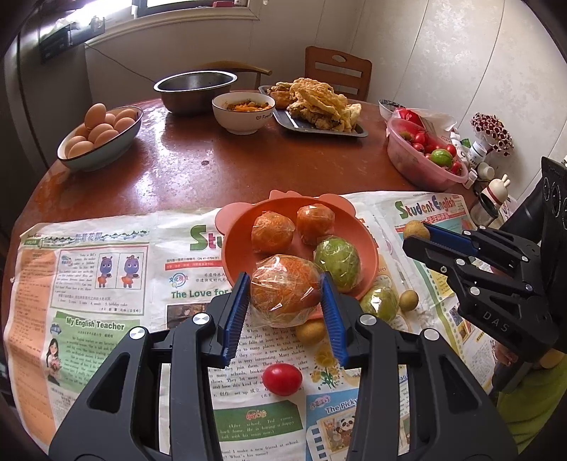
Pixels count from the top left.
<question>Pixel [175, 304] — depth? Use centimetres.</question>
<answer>17.5 cm</answer>
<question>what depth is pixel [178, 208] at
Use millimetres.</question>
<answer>246 mm</answer>
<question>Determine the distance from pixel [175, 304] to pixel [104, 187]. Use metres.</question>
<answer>0.228 m</answer>
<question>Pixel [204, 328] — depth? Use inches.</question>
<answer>2.9 in</answer>
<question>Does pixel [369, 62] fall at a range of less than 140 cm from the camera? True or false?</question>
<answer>true</answer>
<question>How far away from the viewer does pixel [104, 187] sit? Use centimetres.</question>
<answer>24.6 cm</answer>
